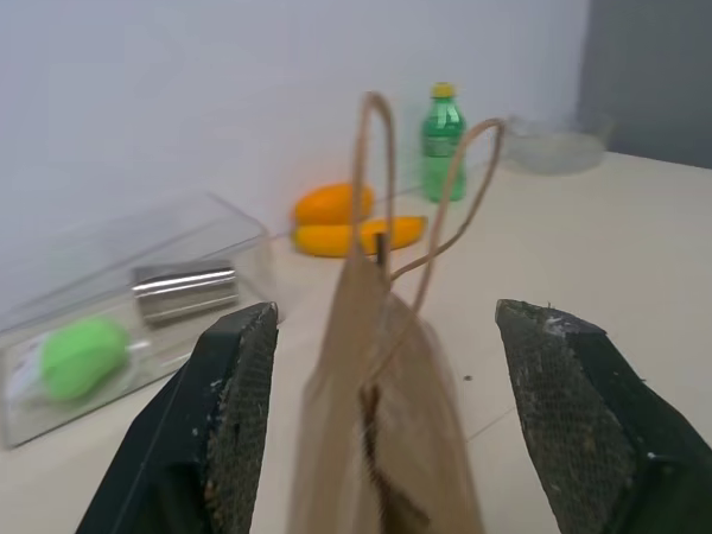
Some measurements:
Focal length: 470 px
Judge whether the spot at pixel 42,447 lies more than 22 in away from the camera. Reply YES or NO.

NO

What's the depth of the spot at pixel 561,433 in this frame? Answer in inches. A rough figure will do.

That's 3 in.

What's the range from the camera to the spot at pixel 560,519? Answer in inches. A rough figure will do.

Looks like 3 in.

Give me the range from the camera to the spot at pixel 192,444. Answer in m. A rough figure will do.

Roughly 0.06 m from the viewpoint.

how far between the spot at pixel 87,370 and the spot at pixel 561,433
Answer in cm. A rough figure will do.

I'd say 38 cm.

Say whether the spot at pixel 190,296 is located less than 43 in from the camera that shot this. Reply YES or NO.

YES

